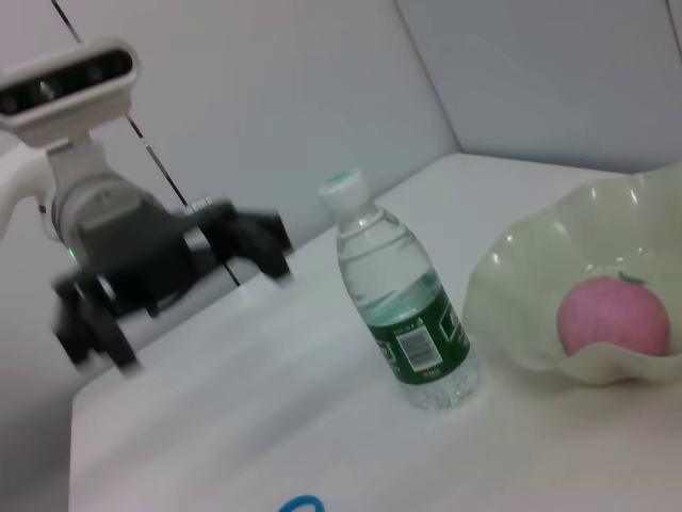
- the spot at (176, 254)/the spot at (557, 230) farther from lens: The spot at (557, 230).
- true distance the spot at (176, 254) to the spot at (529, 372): 9.9 in.
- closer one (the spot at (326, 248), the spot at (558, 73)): The spot at (558, 73).
